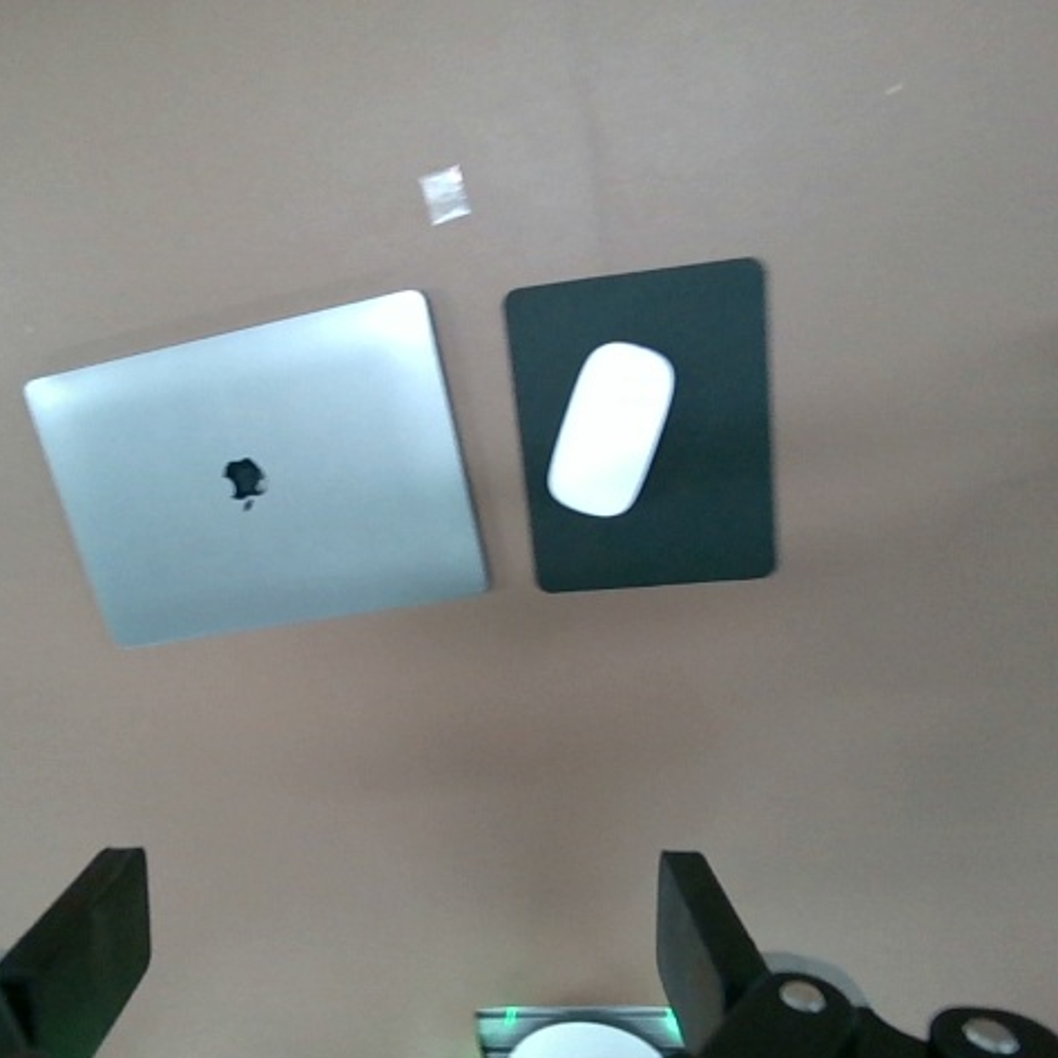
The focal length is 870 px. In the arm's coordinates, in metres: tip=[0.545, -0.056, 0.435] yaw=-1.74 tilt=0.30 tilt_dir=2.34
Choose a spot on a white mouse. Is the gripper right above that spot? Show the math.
White mouse: at (610, 436)
Where the gripper would land: (560, 429)
Offset right in the picture: about 0.032 m
Offset up in the picture: about -0.005 m
Picture right, in the arm's axes = (cos(yaw), sin(yaw)) = (cos(-1.74), sin(-1.74)) = (-0.168, -0.986)
Picture up, in the arm's axes = (-sin(yaw), cos(yaw)) = (0.986, -0.168)
Move = offset right * picture right + offset up * picture up = 0.032 * (-0.168, -0.986) + (-0.005) * (0.986, -0.168) = (-0.010, -0.031) m
Goal = tip + move = (0.545, -0.056) + (-0.010, -0.031) = (0.535, -0.087) m
Distance to move = sqrt((-0.010)^2 + (-0.031)^2) = 0.033 m
Lined up (within 0.02 m)? 0.033 >= 0.02, so no
